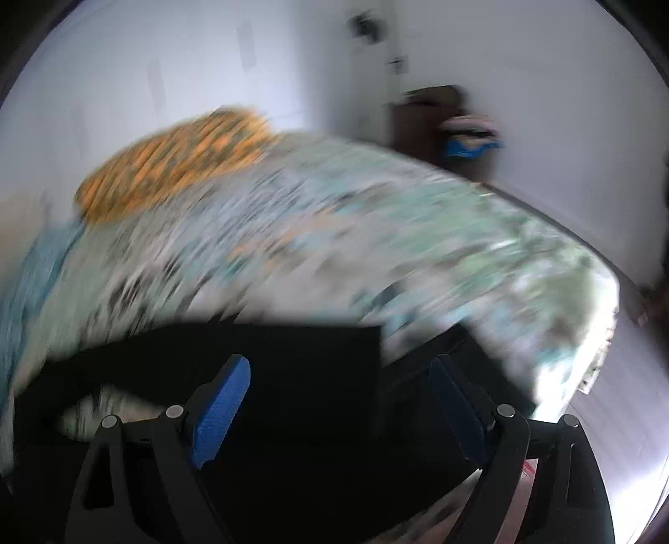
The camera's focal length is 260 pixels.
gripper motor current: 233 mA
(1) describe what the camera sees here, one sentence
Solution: A gripper with blue pads on its fingers is over a black garment on a bed with a multicoloured patterned cover, with an orange and grey pillow at the back and a pile of items in the corner of the room.
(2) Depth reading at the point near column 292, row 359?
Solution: 27.1 cm
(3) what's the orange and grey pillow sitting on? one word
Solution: Bed
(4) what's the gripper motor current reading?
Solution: The gripper motor current is 233 mA.
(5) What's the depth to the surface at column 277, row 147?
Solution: 106.7 cm
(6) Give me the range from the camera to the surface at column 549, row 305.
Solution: 25.4 cm
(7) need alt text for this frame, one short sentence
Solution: Two gripper fingers above black clothing on a bed with a patterned cover.
